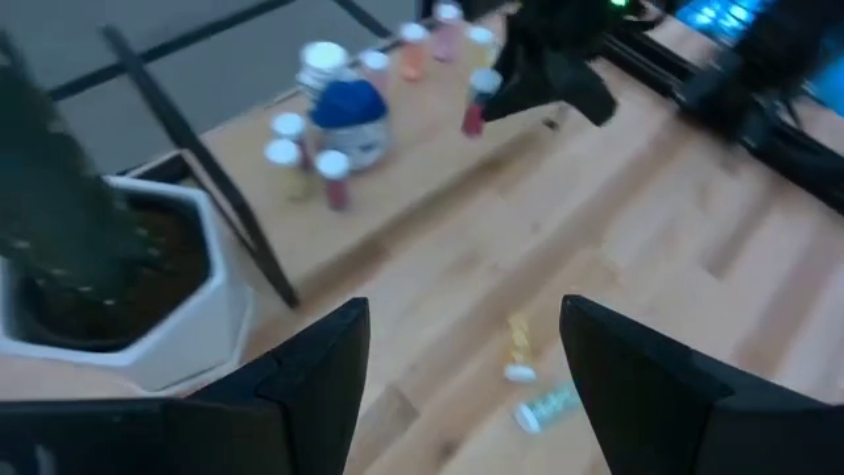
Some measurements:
- whats the distance gripper tips -> the potted cactus seen at x=127, y=294
Answer in a sentence.
- The gap between the jaw tips and the potted cactus seen at x=127, y=294 is about 0.262 m.
- the tall green cactus seen at x=74, y=243 less than 0.47 m from the end effector fingertips
Yes or no?
- yes
